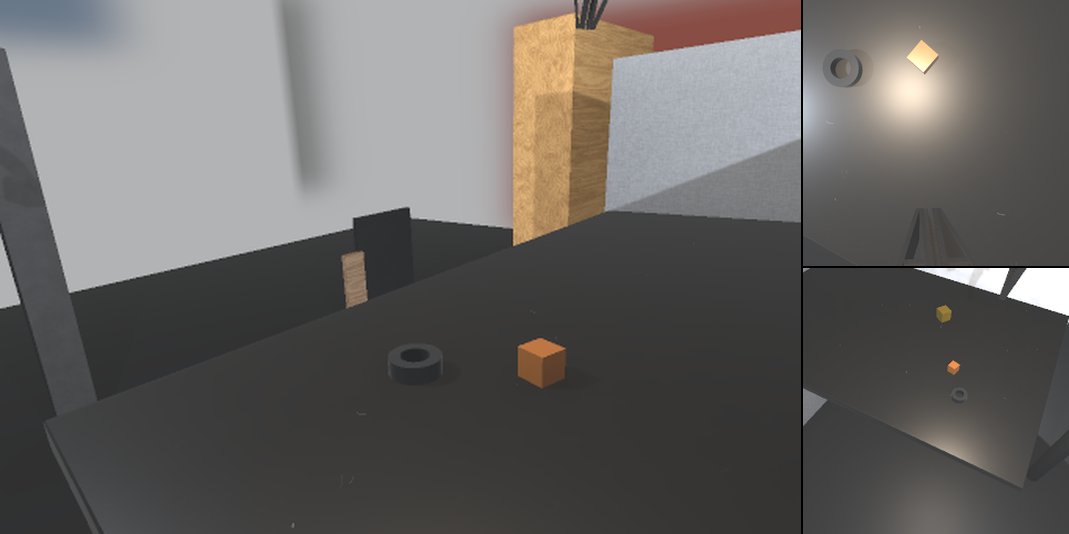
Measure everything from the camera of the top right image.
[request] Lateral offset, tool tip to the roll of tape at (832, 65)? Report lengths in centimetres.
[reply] left 11.9 centimetres
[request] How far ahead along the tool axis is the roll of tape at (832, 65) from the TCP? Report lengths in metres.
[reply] 0.318 metres
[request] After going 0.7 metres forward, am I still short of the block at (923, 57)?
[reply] no
